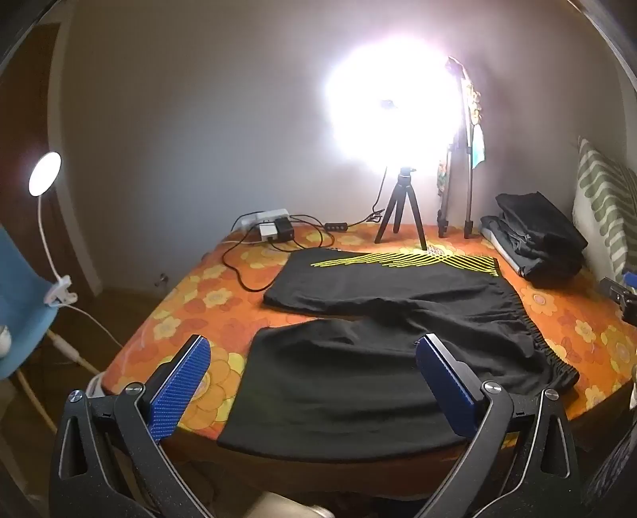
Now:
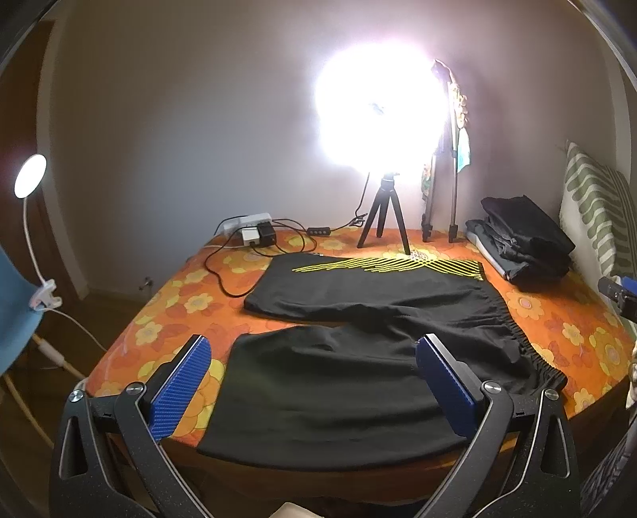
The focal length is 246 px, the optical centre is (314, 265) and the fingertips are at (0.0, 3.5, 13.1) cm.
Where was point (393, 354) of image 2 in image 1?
[411, 347]
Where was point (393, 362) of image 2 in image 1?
[411, 354]
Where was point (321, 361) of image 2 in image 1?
[341, 354]
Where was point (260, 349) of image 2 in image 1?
[280, 342]
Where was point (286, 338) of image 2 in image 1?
[306, 331]
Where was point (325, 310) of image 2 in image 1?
[344, 304]
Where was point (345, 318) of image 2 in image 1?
[364, 311]
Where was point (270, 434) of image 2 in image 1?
[290, 426]
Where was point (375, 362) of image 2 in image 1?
[393, 355]
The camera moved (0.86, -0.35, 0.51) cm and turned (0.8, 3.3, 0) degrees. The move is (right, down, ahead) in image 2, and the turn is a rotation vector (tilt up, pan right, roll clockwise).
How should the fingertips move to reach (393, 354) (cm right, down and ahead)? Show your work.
Same point in image 1: (411, 347)
Lens distortion: small
With the camera's turn undone = (411, 347) rotated by (-0.8, -3.3, 0) degrees = (395, 349)
Disparity in y = 349 - 354 = -5 px, too small to triangulate
Estimated depth ≈ 30.4 cm
Right of the camera ≈ 10.8 cm
Down from the camera ≈ 12.0 cm
From the fingertips = (right, down, depth) - fingertips = (10.8, 12.0, 30.4) - (0.0, 3.5, 13.1) = (10.8, 8.5, 17.3) cm
Is that point where the fingertips would close? no
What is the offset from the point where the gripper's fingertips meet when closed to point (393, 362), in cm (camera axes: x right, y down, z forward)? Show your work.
Same point in image 1: (411, 354)
Lens distortion: too large to triangulate
Estimated depth ≈ 28.3 cm
Right of the camera ≈ 10.1 cm
Down from the camera ≈ 12.2 cm
From the fingertips = (right, down, depth) - fingertips = (10.1, 12.2, 28.3) - (0.0, 3.5, 13.1) = (10.1, 8.7, 15.2) cm
Is that point where the fingertips would close? no
